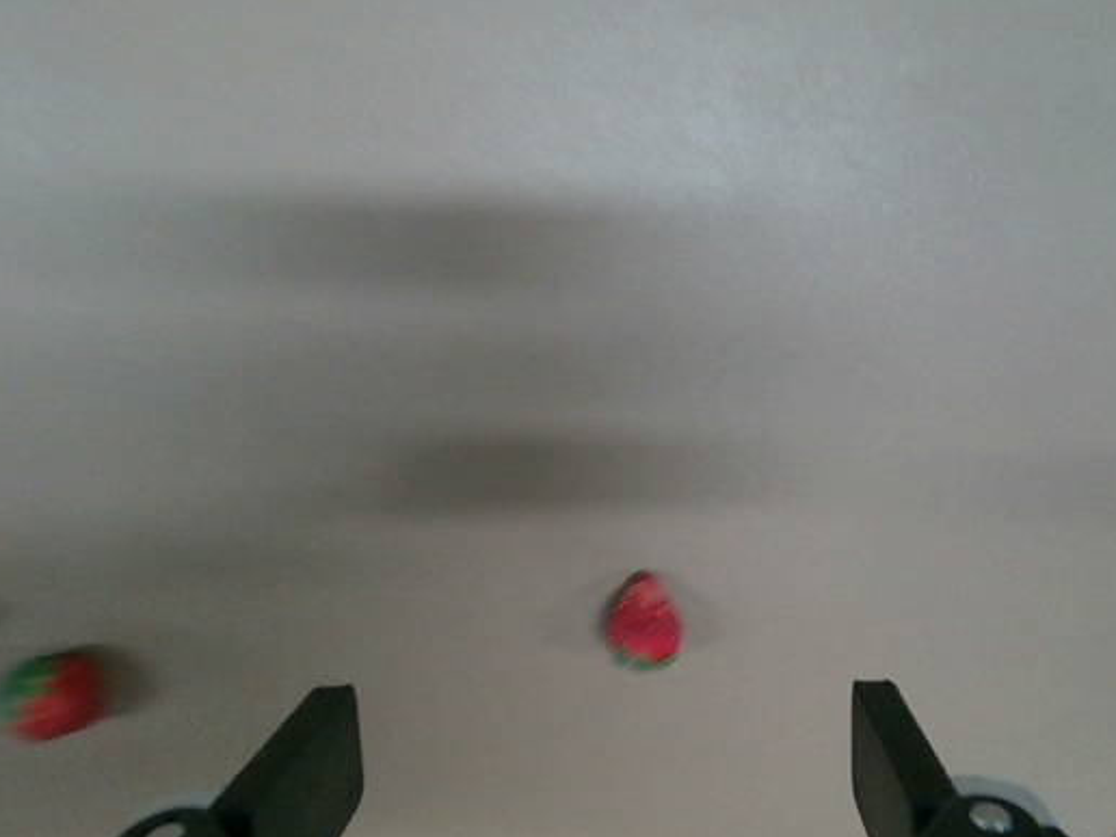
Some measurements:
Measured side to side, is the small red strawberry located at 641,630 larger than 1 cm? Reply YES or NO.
YES
